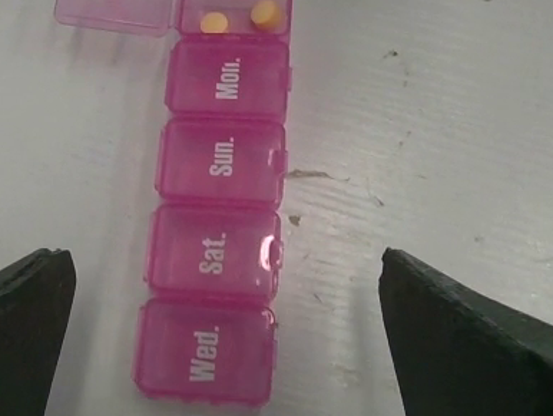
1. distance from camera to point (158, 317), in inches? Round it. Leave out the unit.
6
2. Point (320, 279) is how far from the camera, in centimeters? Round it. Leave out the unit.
19
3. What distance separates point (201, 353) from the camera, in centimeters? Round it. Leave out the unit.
16
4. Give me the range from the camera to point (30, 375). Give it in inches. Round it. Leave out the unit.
5
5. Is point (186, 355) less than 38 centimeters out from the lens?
Yes.
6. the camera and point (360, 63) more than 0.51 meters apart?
No.
